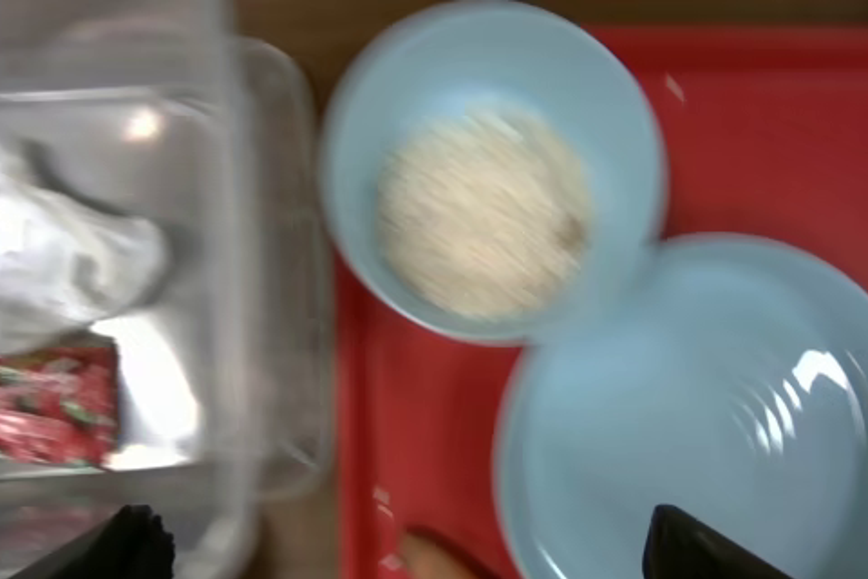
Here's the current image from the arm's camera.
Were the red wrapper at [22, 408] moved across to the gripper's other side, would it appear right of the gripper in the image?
Yes.
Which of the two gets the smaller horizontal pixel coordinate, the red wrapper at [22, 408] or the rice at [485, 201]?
The red wrapper.
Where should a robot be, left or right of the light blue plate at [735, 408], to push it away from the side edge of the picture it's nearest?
Right.
